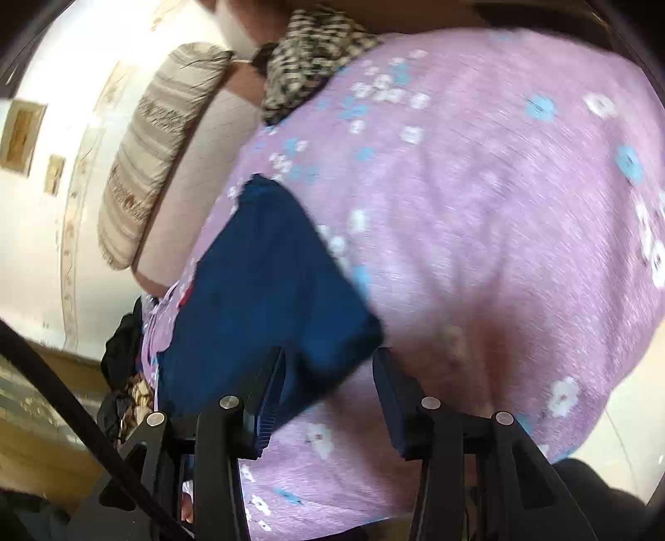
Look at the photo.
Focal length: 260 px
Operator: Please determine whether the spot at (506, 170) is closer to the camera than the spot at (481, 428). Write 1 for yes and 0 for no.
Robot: 0
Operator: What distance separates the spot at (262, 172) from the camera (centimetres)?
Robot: Approximately 37.7 centimetres
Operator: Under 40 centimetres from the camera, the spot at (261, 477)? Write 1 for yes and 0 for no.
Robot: 1
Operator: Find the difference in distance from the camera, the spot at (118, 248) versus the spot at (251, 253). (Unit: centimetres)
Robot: Approximately 33.5 centimetres
